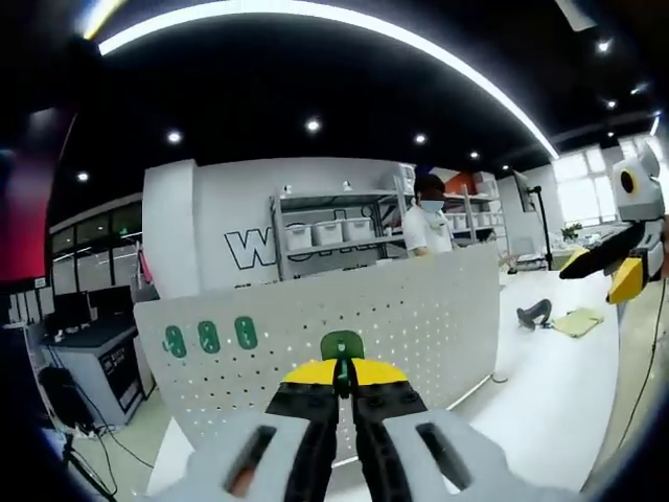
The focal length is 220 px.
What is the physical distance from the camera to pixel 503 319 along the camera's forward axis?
75.3 centimetres

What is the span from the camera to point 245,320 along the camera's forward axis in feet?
0.824

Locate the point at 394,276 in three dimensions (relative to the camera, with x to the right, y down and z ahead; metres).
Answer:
(0.083, 0.032, 0.330)

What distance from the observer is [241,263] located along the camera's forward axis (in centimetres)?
247.5

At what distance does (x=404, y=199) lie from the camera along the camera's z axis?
256.4 centimetres

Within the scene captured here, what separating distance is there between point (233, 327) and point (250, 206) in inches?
102.17

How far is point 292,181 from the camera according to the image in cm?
275.6

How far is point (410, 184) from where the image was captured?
109.41 inches

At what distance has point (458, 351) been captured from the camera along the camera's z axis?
382 millimetres

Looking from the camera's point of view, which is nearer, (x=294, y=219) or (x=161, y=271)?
(x=161, y=271)

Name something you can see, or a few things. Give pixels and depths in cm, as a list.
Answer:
- white perforated mounting plate (418,314): 34.5 cm
- small green plastic hook (342,346): 12.0 cm
- person (427,222): 157.6 cm

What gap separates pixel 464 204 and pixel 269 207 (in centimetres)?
316.7

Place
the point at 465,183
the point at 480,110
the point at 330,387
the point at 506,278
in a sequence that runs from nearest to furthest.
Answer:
1. the point at 330,387
2. the point at 506,278
3. the point at 480,110
4. the point at 465,183

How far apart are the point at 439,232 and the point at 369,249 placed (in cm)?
155.1

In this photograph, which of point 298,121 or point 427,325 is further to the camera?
point 298,121

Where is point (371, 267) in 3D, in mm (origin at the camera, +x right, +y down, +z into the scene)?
(45, 16, 317)

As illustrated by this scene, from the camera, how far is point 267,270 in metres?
2.590

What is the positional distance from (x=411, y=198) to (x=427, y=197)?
53.48 inches
